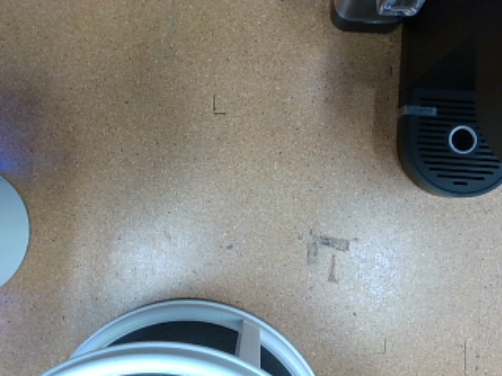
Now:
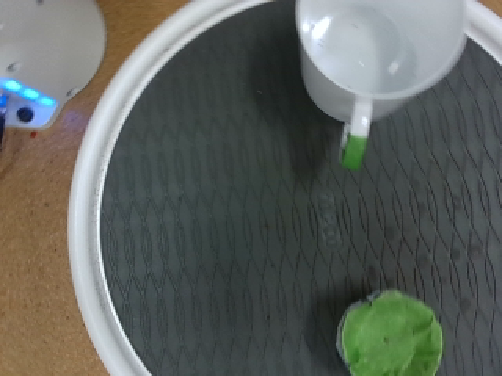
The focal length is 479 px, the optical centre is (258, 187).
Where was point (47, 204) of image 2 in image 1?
out of view
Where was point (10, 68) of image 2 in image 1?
out of view
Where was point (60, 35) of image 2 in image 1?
out of view
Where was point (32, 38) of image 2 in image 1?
out of view
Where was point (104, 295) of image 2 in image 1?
out of view
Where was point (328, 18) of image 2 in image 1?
out of view
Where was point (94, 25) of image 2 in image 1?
[15, 236]
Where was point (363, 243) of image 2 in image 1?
out of view
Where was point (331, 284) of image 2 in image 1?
out of view
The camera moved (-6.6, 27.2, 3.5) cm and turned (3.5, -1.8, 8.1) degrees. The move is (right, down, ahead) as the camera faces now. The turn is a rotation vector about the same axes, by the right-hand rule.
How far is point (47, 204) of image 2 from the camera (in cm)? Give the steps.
Match in image 1: out of view, so can't triangulate
Depth ≈ 47.0 cm
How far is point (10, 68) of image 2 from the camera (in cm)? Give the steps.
Match in image 1: out of view, so can't triangulate
Depth ≈ 39.6 cm
